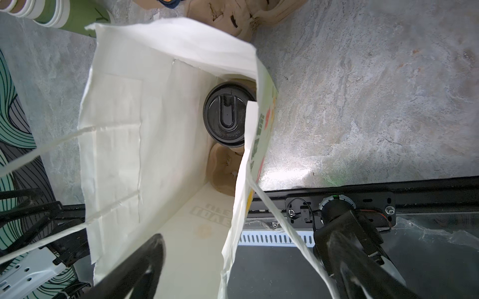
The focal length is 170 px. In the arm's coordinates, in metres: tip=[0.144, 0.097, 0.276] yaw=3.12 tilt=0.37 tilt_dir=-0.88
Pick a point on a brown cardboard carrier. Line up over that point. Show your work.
Brown cardboard carrier: at (222, 165)
Where the gripper would land: (276, 148)
Offset right in the picture ~ -0.113 m
Offset up in the picture ~ -0.036 m
Picture right, in the arm's axes = (cos(yaw), sin(yaw)) = (cos(3.12), sin(3.12)) = (-1.000, 0.022)
Picture up, in the arm's axes = (-sin(yaw), cos(yaw)) = (-0.022, -1.000)
Move = offset right * picture right + offset up * picture up = -0.113 * (-1.000, 0.022) + (-0.036) * (-0.022, -1.000) = (0.114, 0.034) m
Target = tip + move = (0.144, 0.097) + (0.114, 0.034) = (0.258, 0.131) m
Distance to move = sqrt(0.114**2 + 0.034**2) = 0.119 m
Lined up before moving (within 0.02 m)? 0.119 >= 0.02, so no
